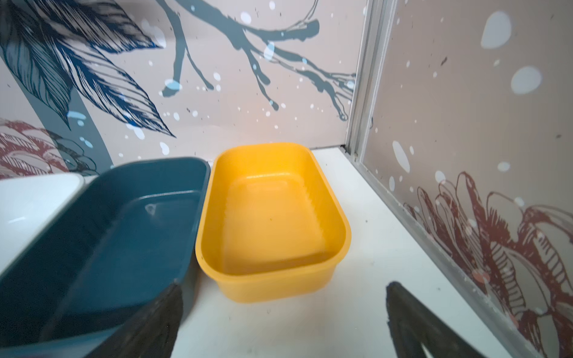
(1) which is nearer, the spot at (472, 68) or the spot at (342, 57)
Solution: The spot at (472, 68).
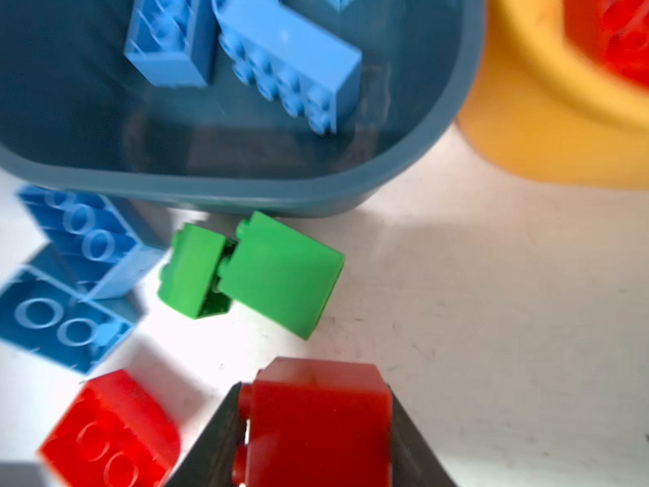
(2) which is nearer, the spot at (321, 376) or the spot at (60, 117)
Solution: The spot at (321, 376).
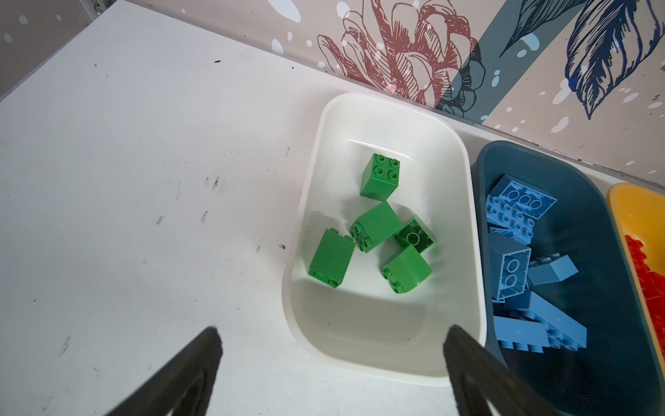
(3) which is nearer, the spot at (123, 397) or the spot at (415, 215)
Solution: The spot at (123, 397).
